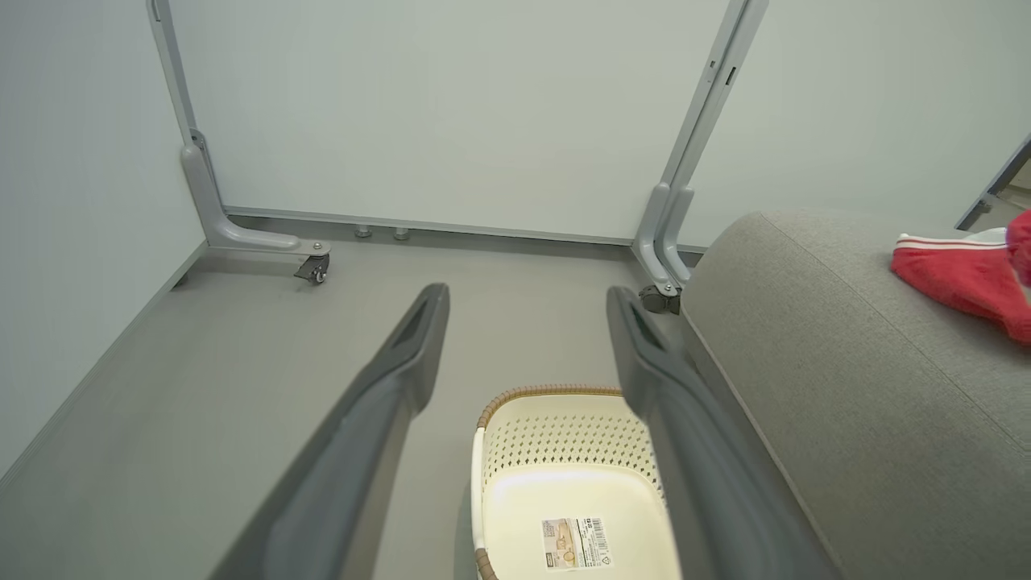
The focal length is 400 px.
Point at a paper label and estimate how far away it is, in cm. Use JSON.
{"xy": [574, 534], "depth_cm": 49.6}
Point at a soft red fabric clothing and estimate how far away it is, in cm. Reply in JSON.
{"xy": [957, 264], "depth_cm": 40.0}
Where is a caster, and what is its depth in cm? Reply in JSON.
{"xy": [312, 268], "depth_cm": 75.0}
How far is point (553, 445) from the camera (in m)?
0.54
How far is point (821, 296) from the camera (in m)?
0.48
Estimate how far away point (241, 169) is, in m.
0.76
